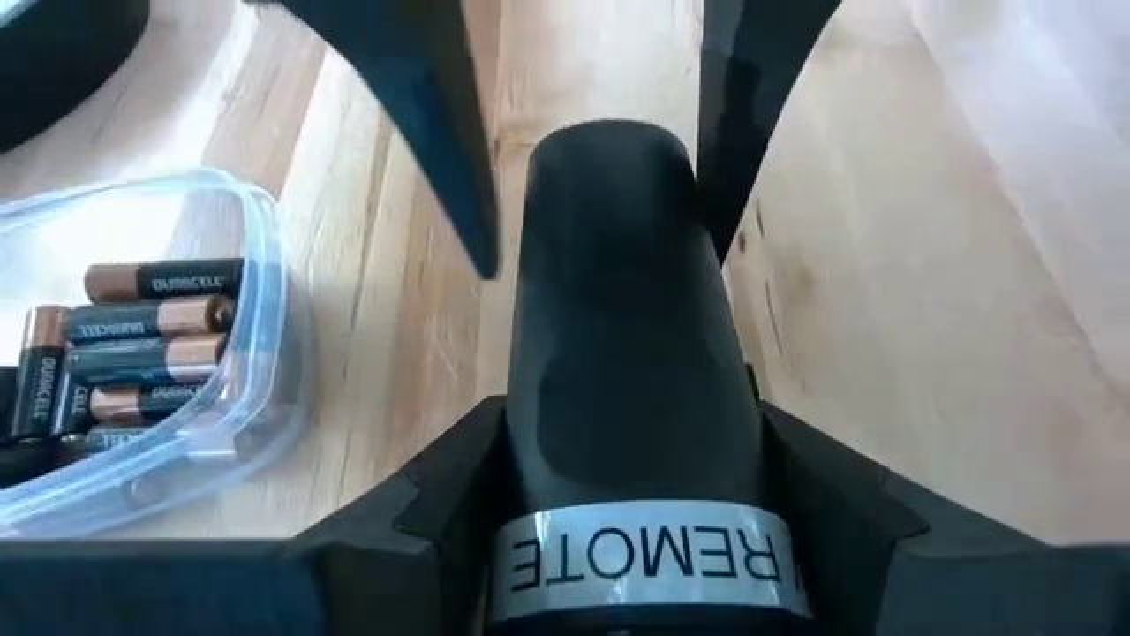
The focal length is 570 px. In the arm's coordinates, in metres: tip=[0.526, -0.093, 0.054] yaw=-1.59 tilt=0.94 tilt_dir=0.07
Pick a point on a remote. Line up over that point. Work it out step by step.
Remote: at (636, 373)
Going straight down, the gripper lands at: (621, 422)
Offset right in the image ≈ 0.004 m
Offset up in the image ≈ -0.003 m
Image right, in the arm's axes = (cos(yaw), sin(yaw)) = (cos(-1.59), sin(-1.59)) = (-0.019, -1.000)
Image up, in the arm's axes = (-sin(yaw), cos(yaw)) = (1.000, -0.019)
Move = offset right × image right + offset up × image up = 0.004 × (-0.019, -1.000) + (-0.003) × (1.000, -0.019) = (-0.003, -0.004) m
Target = tip + move = (0.526, -0.093) + (-0.003, -0.004) = (0.523, -0.097) m
Length of the move = √((-0.003)² + (-0.004)²) = 0.005 m
Lined up already (within 0.02 m)? 0.005 < 0.02, so yes
